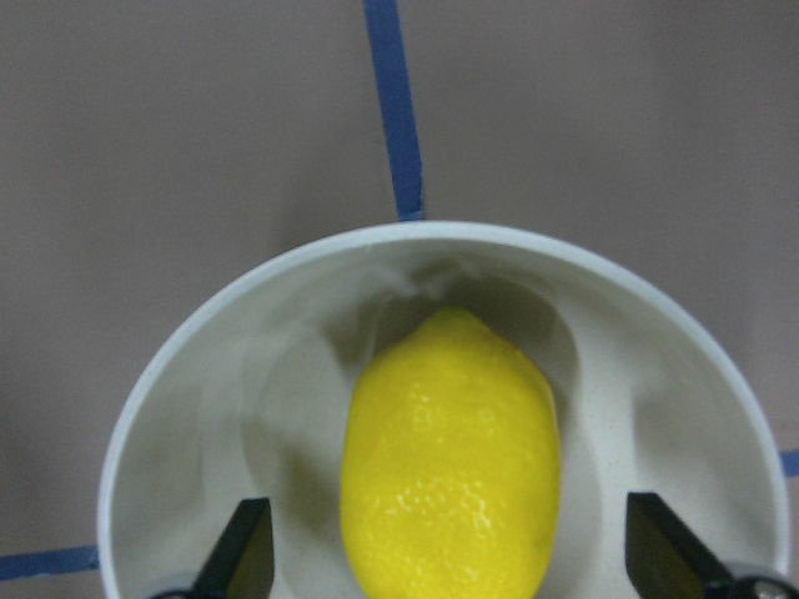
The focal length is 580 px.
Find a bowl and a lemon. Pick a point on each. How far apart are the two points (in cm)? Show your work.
Bowl: at (189, 412), depth ≈ 14.3 cm
Lemon: at (450, 466), depth ≈ 13.6 cm
Difference across the image ≈ 6.5 cm
Depth difference = 14.3 − 13.6 = 0.7 cm
Distance = √(difference across the image² + depth difference²) = √(6.5² + 0.7²) = 6.5 cm
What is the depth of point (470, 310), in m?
0.18
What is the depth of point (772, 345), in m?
0.18
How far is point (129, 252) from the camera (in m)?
0.19
